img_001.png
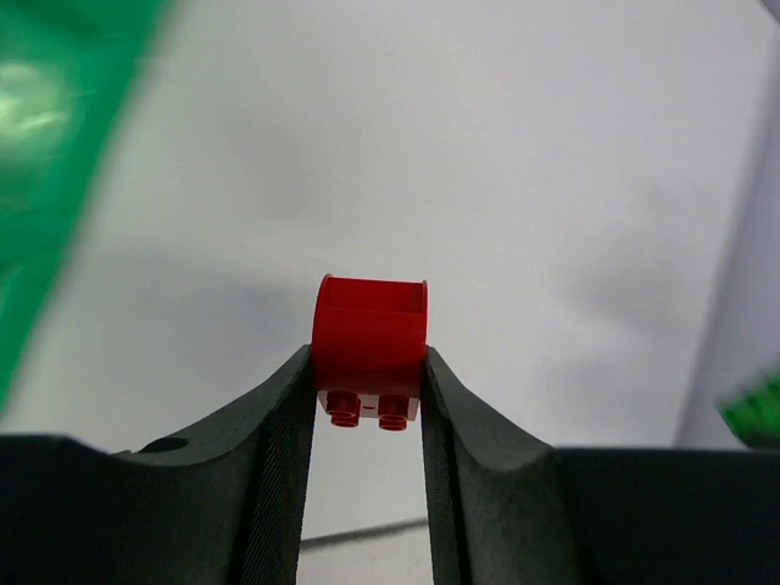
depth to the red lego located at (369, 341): 0.13 m
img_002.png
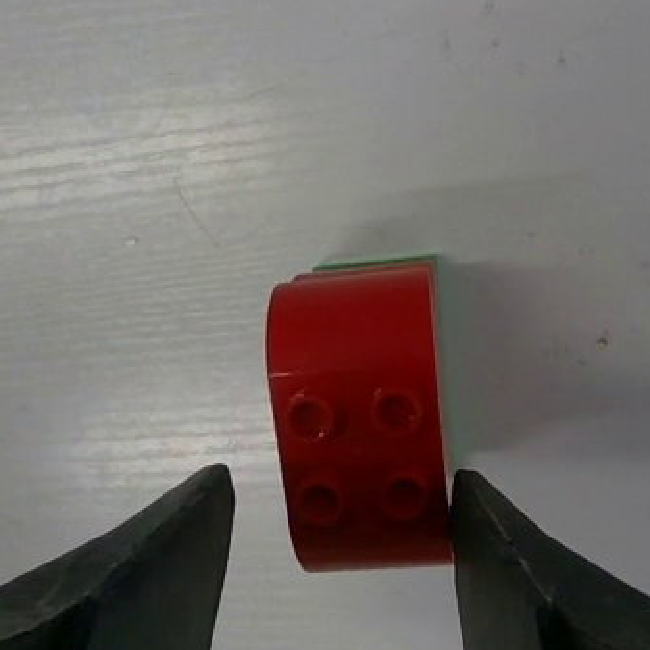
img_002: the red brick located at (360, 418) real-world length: 0.06 m
